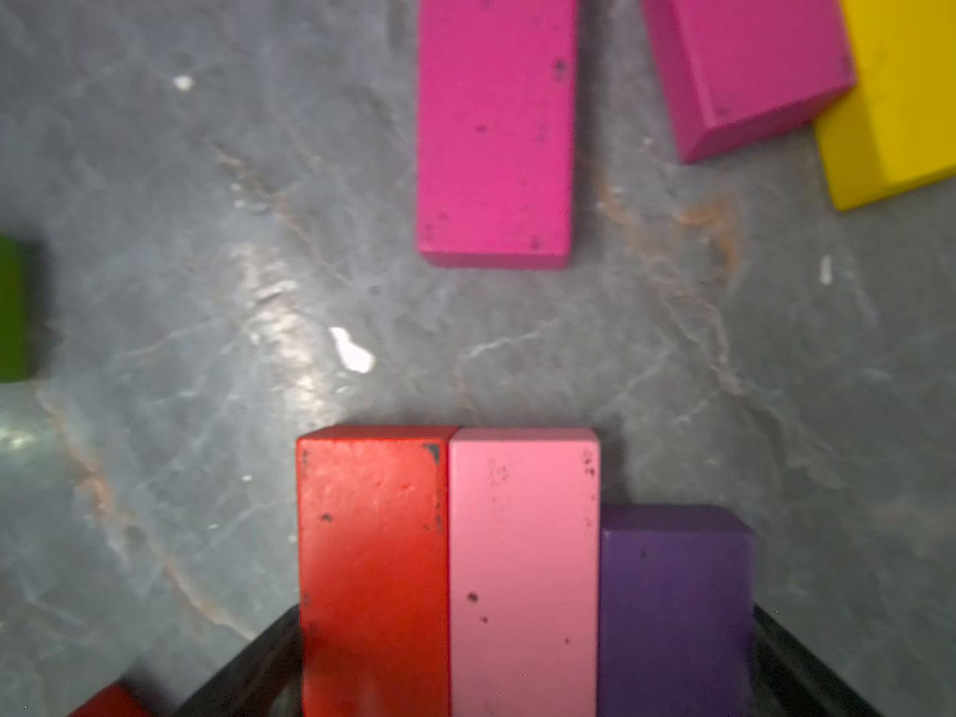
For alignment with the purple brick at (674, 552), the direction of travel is right.
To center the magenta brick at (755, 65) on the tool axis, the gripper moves 4 centimeters to the right and 10 centimeters up.
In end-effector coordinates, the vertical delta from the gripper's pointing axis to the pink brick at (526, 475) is 4 centimeters up.
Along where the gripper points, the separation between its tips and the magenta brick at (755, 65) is 3 centimeters.
